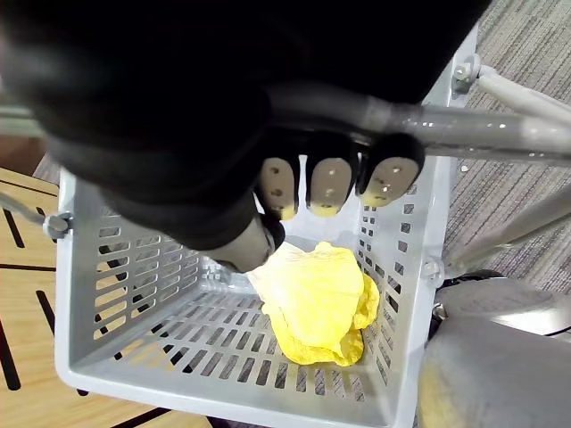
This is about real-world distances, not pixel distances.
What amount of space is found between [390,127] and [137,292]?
314mm

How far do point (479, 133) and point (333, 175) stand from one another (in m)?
0.039

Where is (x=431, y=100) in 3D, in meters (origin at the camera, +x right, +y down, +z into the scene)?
(0.105, -0.085, 0.185)

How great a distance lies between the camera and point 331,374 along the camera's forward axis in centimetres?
26.3

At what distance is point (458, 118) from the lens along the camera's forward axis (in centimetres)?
6.9

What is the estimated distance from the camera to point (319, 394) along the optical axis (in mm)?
248

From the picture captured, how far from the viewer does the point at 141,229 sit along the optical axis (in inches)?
11.59

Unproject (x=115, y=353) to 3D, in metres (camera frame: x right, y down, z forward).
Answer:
(-0.159, 0.126, 0.263)

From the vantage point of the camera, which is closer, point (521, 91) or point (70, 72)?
point (70, 72)

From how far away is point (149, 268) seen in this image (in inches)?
12.41

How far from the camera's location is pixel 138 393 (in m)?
0.230

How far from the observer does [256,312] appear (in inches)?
13.89

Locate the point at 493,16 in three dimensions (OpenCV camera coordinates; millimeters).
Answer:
(599, -579, 730)

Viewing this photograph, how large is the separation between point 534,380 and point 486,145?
0.125 metres

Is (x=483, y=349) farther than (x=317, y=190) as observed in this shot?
Yes

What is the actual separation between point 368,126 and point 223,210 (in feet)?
0.143

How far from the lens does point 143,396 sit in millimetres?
229

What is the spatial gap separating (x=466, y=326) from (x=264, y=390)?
0.559ft

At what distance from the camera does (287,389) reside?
0.243 m

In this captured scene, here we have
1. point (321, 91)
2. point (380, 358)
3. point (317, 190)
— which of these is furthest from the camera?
point (380, 358)

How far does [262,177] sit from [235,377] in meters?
0.229

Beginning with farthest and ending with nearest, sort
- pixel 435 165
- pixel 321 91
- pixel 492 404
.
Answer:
pixel 435 165 > pixel 492 404 > pixel 321 91

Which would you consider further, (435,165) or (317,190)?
(435,165)
